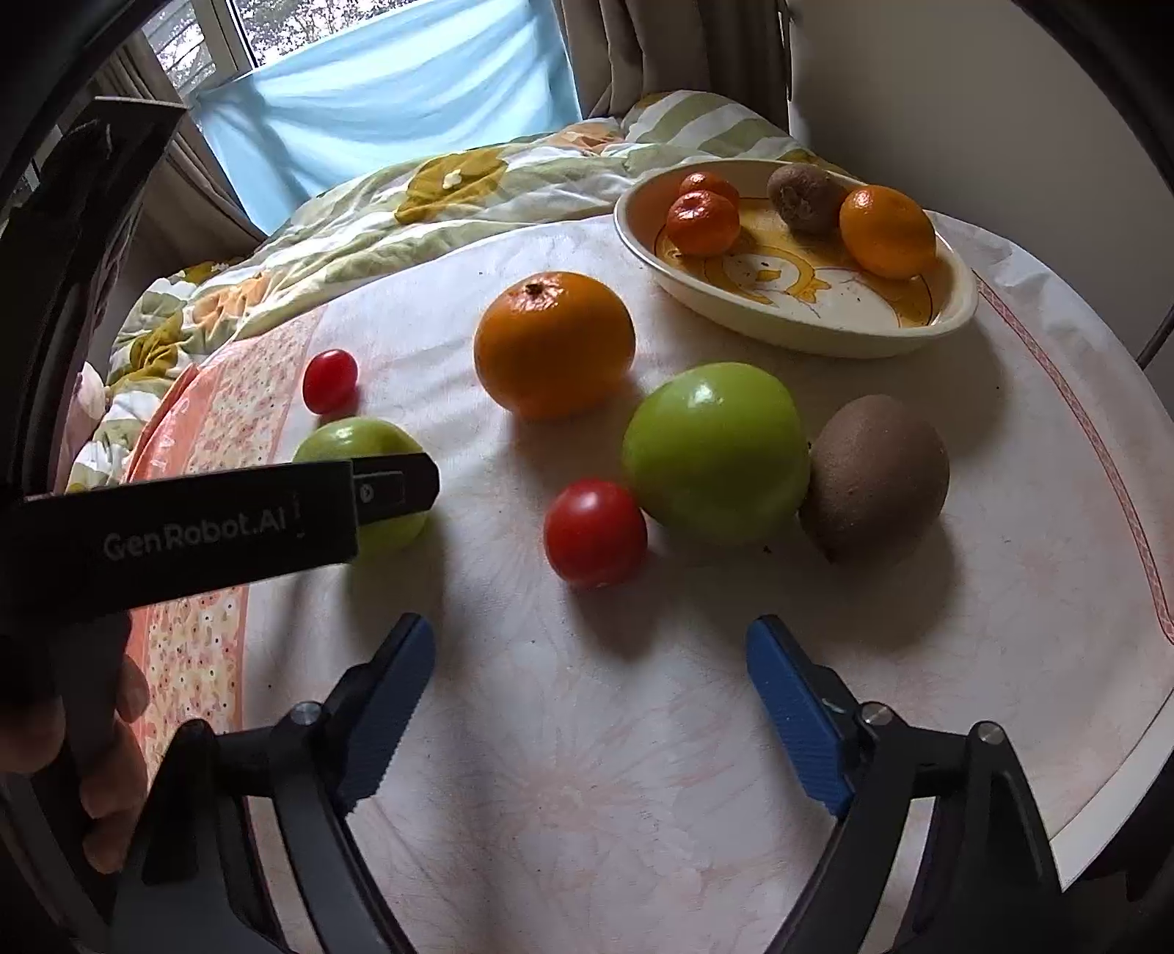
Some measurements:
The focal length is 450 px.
Q: Dragging the mouse pointer from the orange at pixel [555, 342] to the kiwi in this image, which way would it move, left or right?
a: right b: left
A: a
Q: Which of the image's two halves, left or right, should you print if you want the part of the cream oval bowl at pixel [808, 335] out of the print?
a: right b: left
A: b
Q: If the box drawn around the red tomato at pixel [595, 533] is expanded until it covers the kiwi too, which vertical edge of the box stays where it was, the right or left one?
a: left b: right
A: a
Q: If a gradient fades the image to black at its top edge, which of the red tomato at pixel [595, 533] or the orange at pixel [555, 342] would be dimmed more?
a: the orange b: the red tomato
A: a
Q: For the longest reach from an image edge to the cream oval bowl at pixel [808, 335], should the arm enter from the right or left edge?
a: right b: left
A: b
